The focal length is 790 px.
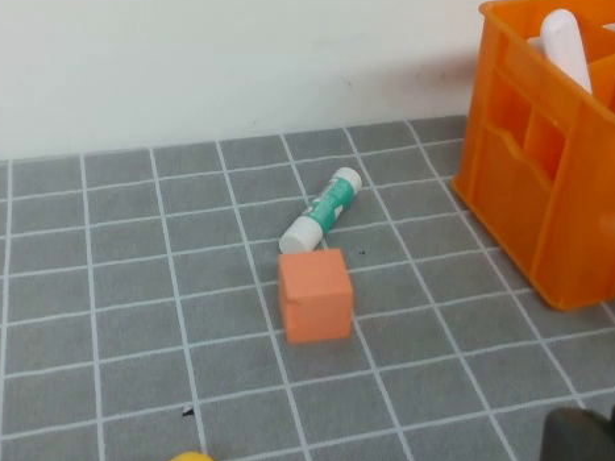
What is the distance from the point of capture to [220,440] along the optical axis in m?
0.41

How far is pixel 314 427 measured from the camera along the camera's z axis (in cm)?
42.0

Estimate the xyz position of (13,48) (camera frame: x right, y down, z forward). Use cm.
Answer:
(-20.5, -12.7, 56.2)

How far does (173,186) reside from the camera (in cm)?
59.1

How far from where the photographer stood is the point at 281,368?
1.487 feet

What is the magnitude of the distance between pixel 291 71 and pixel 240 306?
0.697 feet

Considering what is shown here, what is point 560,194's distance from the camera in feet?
1.48

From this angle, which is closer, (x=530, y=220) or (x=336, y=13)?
(x=530, y=220)

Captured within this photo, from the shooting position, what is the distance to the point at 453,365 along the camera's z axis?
45.6 cm

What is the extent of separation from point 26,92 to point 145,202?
118mm

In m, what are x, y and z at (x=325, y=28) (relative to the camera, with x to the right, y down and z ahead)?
(0.014, -0.150, 0.601)

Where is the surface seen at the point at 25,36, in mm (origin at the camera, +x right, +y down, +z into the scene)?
(-195, -134, 558)

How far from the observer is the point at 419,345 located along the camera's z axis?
0.47 metres

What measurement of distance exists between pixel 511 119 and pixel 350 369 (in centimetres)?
18.7

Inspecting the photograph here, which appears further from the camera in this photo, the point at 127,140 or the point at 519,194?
the point at 127,140

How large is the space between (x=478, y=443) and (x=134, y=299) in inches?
8.83

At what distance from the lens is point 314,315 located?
455 mm

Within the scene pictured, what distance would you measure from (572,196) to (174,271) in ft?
0.81

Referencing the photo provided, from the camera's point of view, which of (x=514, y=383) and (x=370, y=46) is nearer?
(x=514, y=383)

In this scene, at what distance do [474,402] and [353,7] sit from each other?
309 millimetres

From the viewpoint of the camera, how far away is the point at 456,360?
459mm
